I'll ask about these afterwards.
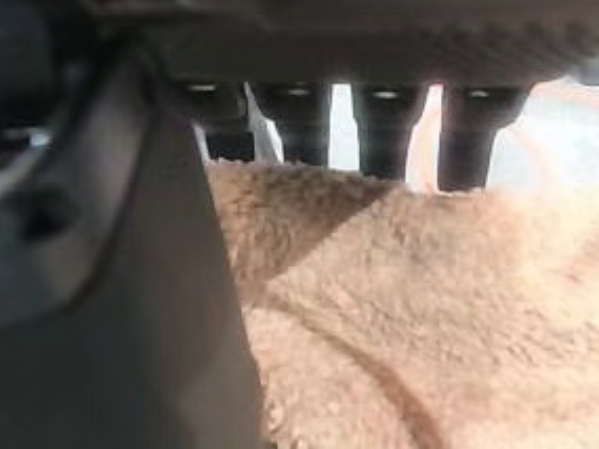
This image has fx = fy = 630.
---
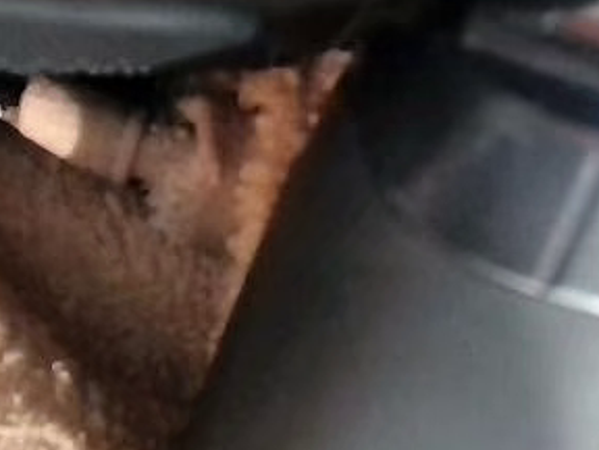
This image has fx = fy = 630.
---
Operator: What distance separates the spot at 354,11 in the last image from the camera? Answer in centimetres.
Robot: ~5.7 cm
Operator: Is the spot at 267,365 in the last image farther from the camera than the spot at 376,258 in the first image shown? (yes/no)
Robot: no
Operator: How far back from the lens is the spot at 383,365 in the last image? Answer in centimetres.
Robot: ~5.6 cm
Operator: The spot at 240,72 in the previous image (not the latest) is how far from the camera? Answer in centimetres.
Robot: ~7.2 cm
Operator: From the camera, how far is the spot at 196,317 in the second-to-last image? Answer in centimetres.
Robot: ~6.7 cm
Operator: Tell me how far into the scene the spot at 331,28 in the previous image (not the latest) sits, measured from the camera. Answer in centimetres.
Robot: ~6.2 cm
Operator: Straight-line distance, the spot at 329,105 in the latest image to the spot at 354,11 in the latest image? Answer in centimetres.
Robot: ~0.9 cm
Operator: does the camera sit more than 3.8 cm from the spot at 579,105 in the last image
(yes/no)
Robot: yes
